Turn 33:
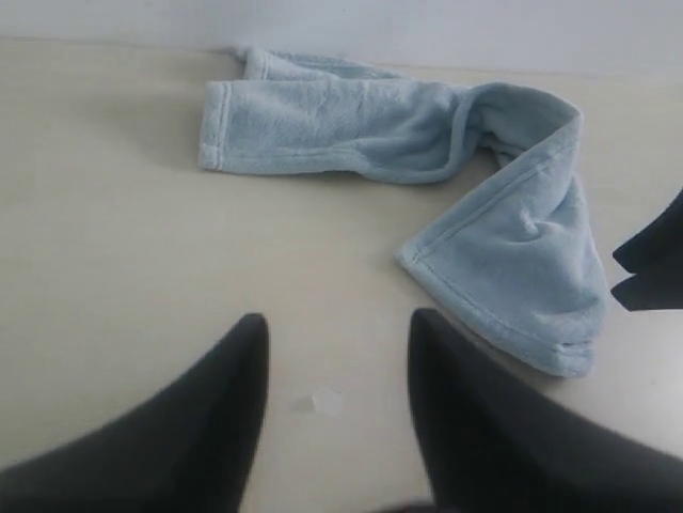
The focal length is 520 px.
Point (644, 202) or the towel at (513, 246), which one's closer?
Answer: The towel at (513, 246), by the look of it.
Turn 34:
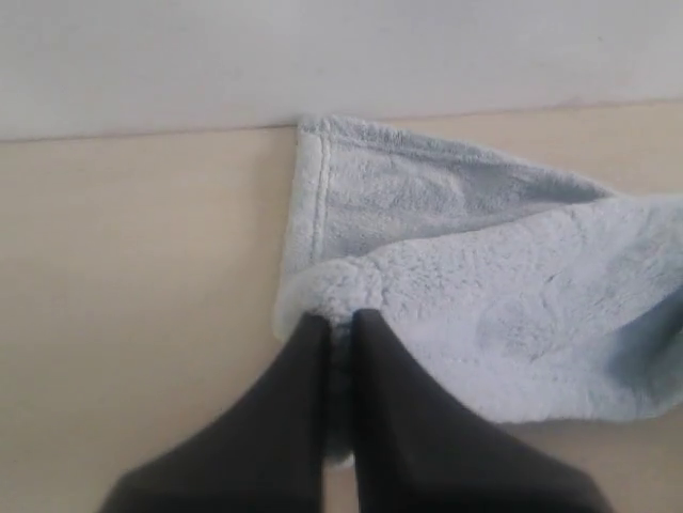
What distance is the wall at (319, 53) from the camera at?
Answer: It's about 31.7 cm away.
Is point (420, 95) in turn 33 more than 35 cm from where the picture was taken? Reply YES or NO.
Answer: YES
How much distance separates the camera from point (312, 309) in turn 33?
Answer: 39.9 cm, roughly.
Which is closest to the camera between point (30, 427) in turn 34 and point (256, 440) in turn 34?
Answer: Point (256, 440) in turn 34 is closest.
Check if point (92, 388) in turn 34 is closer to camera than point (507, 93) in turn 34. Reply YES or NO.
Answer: YES
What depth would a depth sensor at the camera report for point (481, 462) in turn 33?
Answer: Around 7.2 cm.
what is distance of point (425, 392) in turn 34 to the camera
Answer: The camera is 8.0 cm from point (425, 392) in turn 34.
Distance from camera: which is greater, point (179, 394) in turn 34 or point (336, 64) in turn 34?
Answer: Point (336, 64) in turn 34, by depth.
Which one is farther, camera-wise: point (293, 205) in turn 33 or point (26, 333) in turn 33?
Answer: Point (293, 205) in turn 33, by depth.
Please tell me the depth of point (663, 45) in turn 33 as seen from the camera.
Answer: 79.2 cm, roughly.
